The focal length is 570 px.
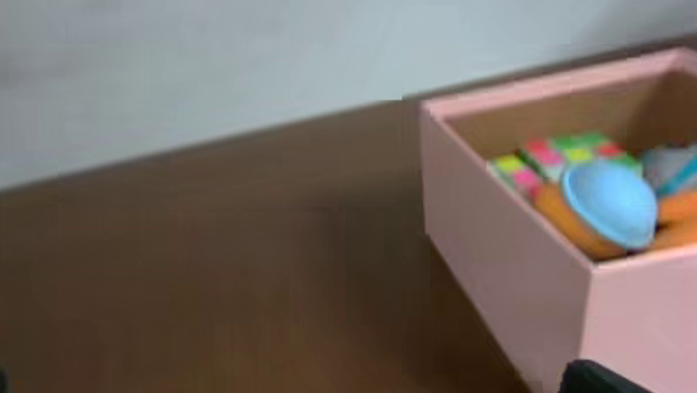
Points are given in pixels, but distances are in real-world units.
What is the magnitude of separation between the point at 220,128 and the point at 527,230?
16.44 inches

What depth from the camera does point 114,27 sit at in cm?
53.4

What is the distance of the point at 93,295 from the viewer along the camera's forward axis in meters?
0.41

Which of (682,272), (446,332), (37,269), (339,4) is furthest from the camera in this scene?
(339,4)

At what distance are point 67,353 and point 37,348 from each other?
0.084 ft

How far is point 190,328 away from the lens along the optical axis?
14.45 inches

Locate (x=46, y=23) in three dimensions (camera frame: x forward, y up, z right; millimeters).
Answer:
(513, 165, -288)

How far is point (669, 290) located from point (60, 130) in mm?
544

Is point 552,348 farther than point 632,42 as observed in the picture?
No

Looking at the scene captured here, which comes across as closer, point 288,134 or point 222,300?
point 222,300

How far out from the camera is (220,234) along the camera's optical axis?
0.46m

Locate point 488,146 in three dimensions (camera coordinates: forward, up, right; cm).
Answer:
(40.6, 3.5, 9.6)

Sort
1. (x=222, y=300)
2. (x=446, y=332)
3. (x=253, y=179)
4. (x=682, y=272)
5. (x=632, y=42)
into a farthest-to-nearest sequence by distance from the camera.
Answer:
(x=632, y=42) > (x=253, y=179) > (x=222, y=300) > (x=446, y=332) > (x=682, y=272)

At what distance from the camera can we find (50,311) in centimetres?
39.3

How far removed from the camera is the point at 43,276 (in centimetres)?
43.0

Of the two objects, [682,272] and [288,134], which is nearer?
[682,272]

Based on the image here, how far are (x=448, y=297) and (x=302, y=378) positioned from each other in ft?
0.36

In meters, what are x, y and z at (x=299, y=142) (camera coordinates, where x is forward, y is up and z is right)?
(0.590, 0.056, -0.053)

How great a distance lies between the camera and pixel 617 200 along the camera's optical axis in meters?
0.30

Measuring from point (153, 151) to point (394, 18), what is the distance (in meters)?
0.30

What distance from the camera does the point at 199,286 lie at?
402mm

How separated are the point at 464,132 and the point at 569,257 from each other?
168 millimetres

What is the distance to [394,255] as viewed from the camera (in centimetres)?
41.6
